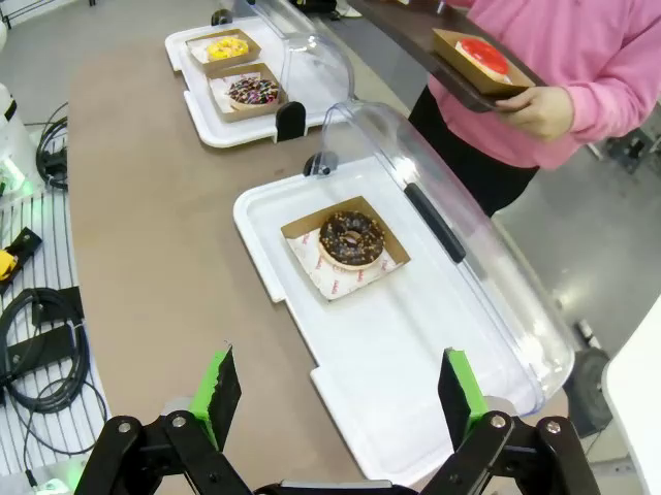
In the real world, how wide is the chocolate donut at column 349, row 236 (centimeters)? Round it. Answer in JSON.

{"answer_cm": 9}

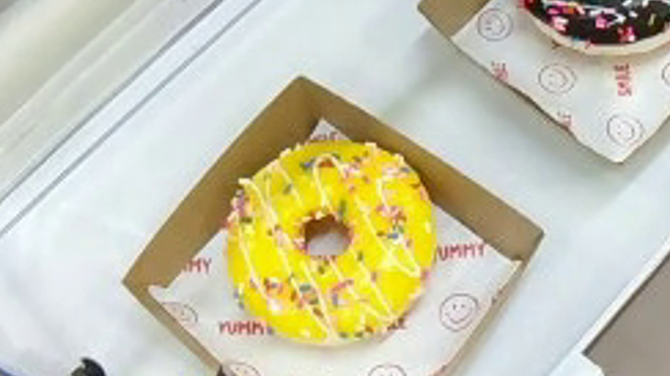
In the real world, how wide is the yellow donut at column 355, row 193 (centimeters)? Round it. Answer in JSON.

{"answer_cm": 9}

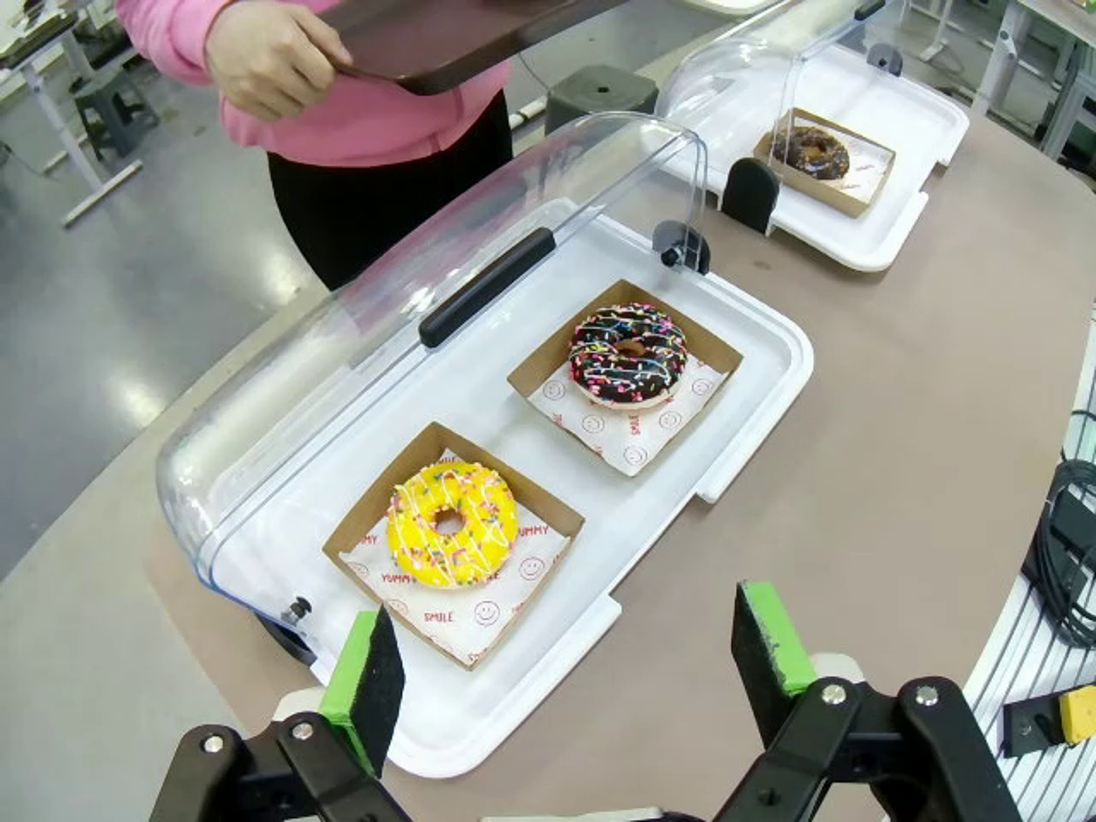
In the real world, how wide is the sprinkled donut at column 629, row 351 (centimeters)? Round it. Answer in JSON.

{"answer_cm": 9}

